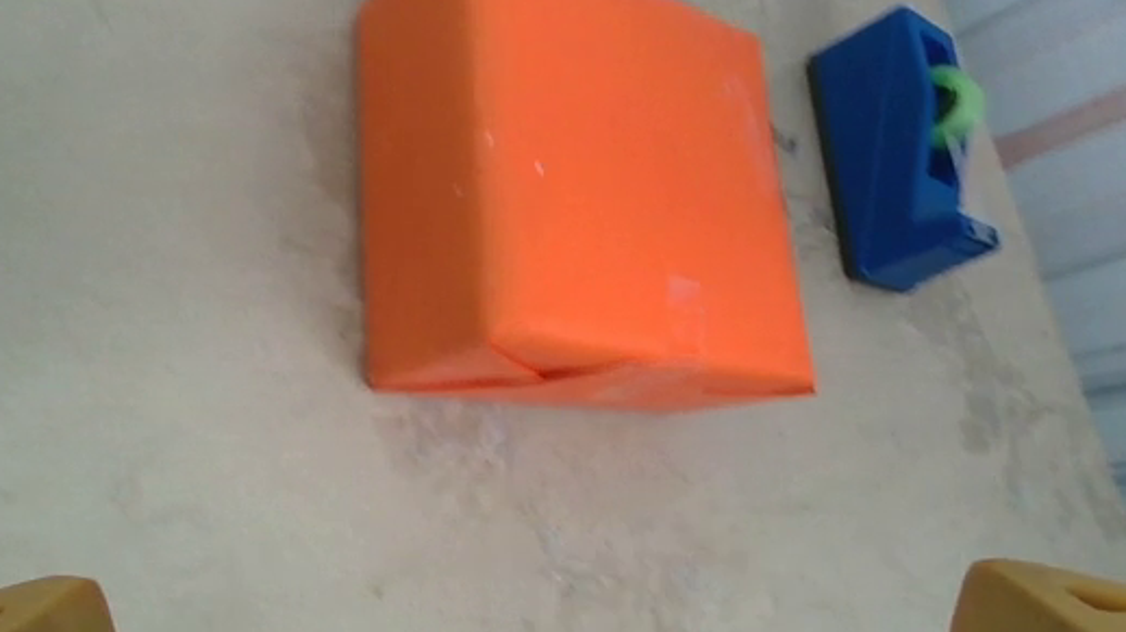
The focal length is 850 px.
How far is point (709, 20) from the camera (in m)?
0.334
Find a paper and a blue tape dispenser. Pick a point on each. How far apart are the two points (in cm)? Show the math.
Paper: at (570, 194), depth ~ 25.6 cm
Blue tape dispenser: at (896, 150), depth ~ 47.6 cm
Difference in the image plane ~ 20.4 cm
Depth difference = 47.6 - 25.6 = 22.0 cm
Distance = sqrt(difference in the image plane**2 + depth difference**2) = sqrt(20.4**2 + 22.0**2) = 30.0 cm
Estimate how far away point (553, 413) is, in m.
0.326
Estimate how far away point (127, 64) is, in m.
0.263
